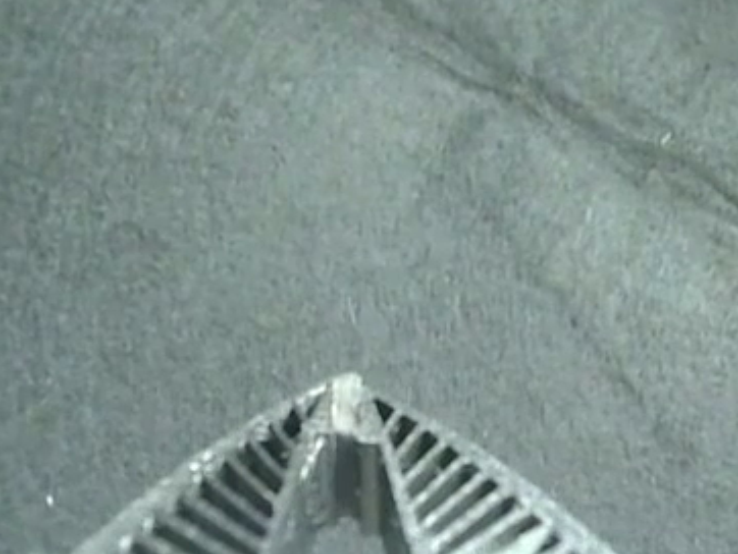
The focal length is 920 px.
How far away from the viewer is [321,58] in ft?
0.842

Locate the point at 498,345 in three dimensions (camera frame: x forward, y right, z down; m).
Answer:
(0.214, 0.030, 0.016)

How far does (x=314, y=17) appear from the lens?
264 mm

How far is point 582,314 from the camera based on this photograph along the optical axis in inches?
8.57

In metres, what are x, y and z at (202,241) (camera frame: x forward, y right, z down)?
(0.231, -0.041, -0.009)

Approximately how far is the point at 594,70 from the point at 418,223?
0.070 meters

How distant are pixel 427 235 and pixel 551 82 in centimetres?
6.0

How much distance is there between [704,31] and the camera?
0.260 m

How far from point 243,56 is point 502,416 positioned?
0.408 feet

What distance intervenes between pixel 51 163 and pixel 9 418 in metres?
0.068

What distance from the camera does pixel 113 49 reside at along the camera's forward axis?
26.0cm

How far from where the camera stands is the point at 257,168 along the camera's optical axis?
240mm

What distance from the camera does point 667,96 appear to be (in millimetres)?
249

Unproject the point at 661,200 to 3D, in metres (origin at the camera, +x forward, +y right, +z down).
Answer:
(0.234, 0.076, -0.020)

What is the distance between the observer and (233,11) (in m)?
0.266

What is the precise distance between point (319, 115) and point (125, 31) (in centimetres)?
6.1

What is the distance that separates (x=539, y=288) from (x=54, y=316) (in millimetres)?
114

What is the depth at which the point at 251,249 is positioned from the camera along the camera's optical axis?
229 millimetres
